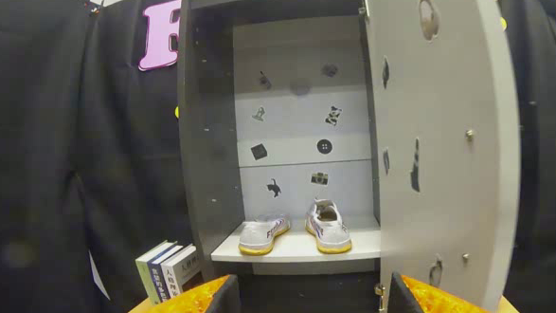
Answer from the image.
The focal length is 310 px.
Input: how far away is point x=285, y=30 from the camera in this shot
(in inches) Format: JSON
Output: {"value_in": 30.1}
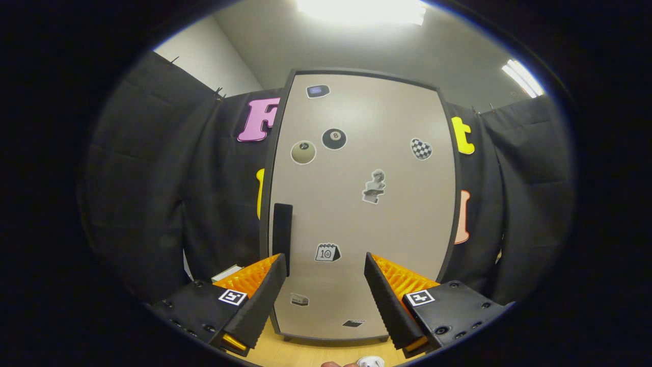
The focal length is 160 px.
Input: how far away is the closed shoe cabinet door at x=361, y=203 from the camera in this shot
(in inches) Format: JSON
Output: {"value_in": 9.9}
